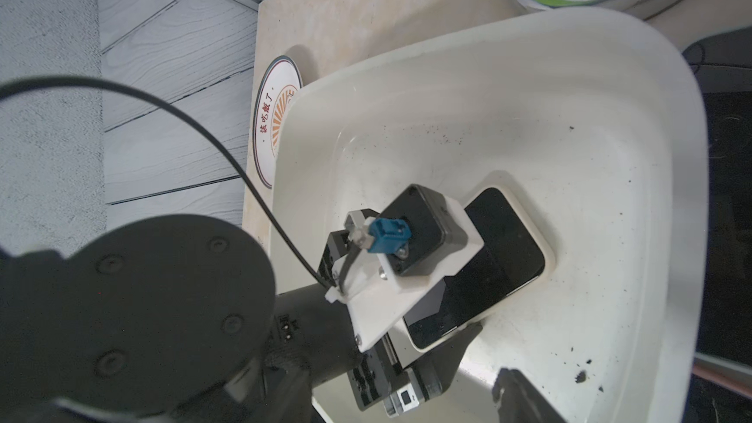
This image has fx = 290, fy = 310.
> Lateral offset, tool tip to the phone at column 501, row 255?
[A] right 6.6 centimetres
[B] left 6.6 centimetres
[A]
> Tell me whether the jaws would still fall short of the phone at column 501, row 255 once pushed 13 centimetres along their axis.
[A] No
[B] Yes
[A]
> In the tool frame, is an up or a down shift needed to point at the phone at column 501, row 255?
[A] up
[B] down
[B]
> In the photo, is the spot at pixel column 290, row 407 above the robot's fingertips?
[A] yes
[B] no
[B]
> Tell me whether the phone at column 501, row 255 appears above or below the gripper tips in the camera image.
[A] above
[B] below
[A]
